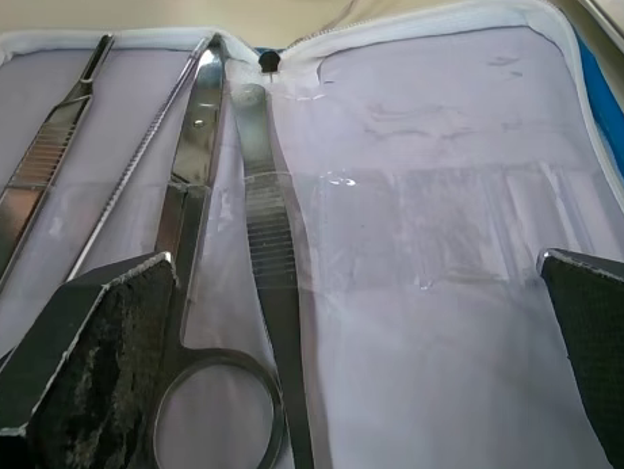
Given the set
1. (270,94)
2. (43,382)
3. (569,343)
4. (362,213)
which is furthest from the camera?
(270,94)

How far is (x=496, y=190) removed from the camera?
11.8 cm

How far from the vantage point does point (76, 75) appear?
0.501 ft

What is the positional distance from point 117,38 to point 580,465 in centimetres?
16.0

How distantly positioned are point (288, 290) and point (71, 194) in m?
0.061

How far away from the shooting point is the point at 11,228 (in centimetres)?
11.7

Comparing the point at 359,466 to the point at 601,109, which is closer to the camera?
the point at 359,466

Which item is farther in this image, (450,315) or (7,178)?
(7,178)

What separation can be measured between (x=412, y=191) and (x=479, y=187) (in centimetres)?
1.5

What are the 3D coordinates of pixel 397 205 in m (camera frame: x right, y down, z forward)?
(0.019, -0.007, 0.119)

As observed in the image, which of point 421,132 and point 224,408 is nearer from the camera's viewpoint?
point 224,408

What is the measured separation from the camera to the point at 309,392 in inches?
3.76

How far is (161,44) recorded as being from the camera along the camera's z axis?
159mm

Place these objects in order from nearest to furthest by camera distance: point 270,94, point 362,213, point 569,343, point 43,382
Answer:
point 43,382
point 569,343
point 362,213
point 270,94

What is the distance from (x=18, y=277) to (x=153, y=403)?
4.4 centimetres

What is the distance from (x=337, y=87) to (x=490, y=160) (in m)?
0.047

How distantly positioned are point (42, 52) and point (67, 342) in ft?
0.433

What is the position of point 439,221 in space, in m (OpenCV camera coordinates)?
(0.027, -0.003, 0.115)

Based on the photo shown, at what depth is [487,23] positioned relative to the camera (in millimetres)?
147

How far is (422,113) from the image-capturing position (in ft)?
0.446

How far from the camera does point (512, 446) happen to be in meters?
0.087

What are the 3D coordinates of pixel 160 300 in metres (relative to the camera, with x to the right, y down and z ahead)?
(-0.027, 0.011, 0.093)

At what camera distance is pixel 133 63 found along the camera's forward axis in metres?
0.156
